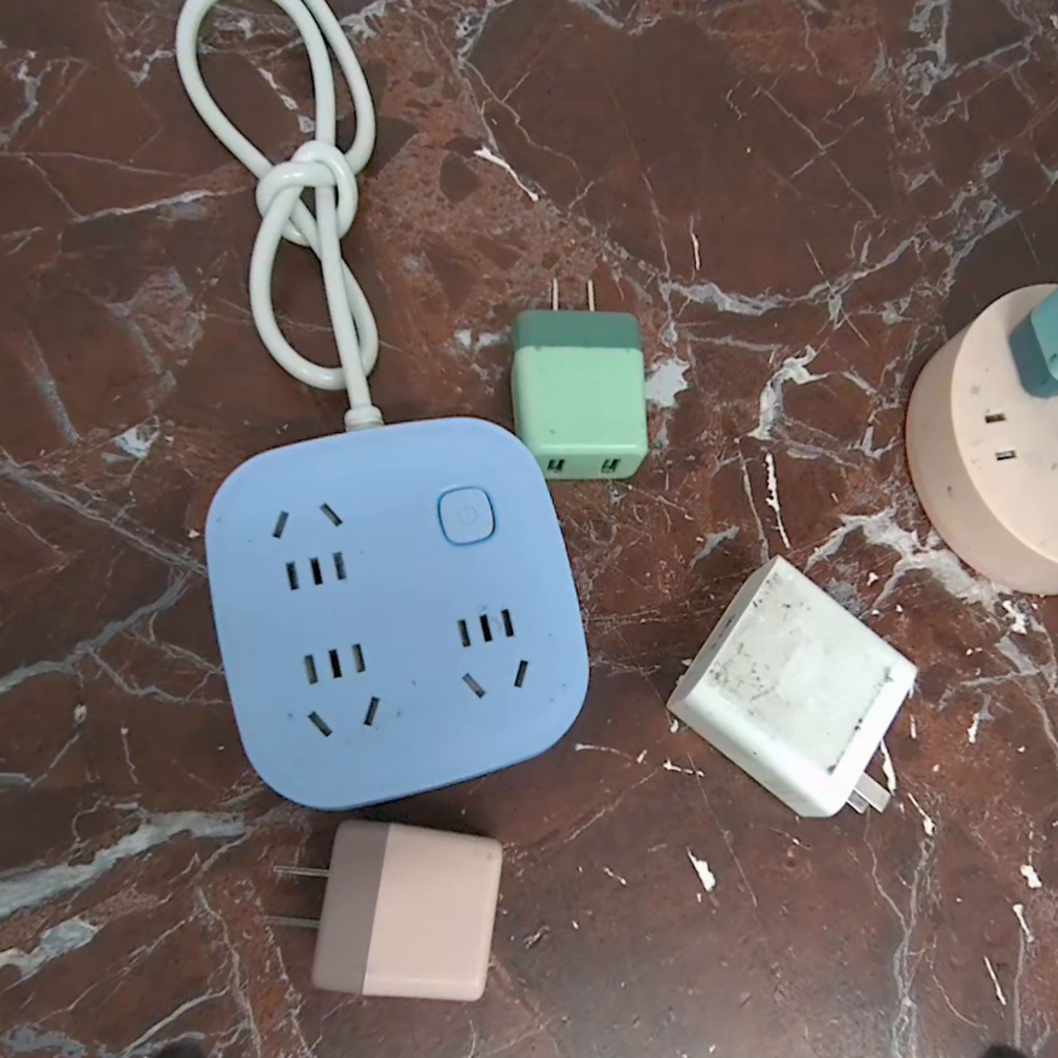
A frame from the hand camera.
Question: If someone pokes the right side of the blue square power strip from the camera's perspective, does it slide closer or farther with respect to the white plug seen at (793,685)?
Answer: farther

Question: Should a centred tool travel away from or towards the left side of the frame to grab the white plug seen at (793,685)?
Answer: away from

